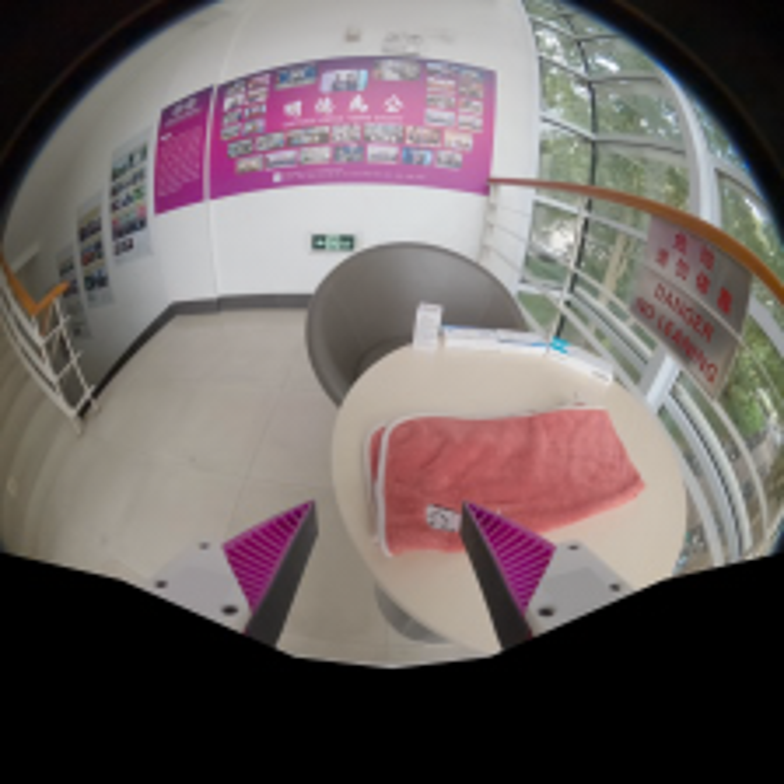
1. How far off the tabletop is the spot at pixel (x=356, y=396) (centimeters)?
0.0 cm
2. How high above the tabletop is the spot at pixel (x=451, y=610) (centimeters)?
0.0 cm
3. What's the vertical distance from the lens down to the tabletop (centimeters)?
28.5 cm
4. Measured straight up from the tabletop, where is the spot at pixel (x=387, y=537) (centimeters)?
3.0 cm
